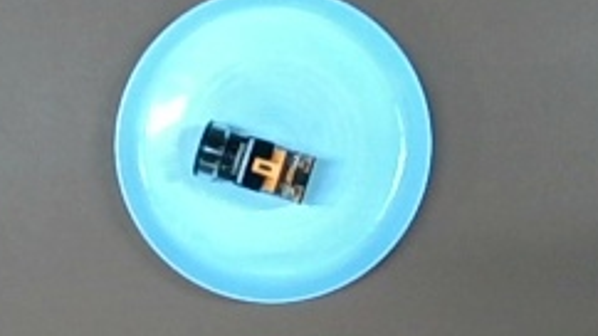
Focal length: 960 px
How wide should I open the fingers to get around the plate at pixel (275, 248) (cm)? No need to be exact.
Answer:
Approximately 19cm.
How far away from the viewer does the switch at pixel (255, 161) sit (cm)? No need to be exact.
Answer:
The depth is 54cm.
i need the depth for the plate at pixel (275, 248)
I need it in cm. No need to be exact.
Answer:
That's 58cm.
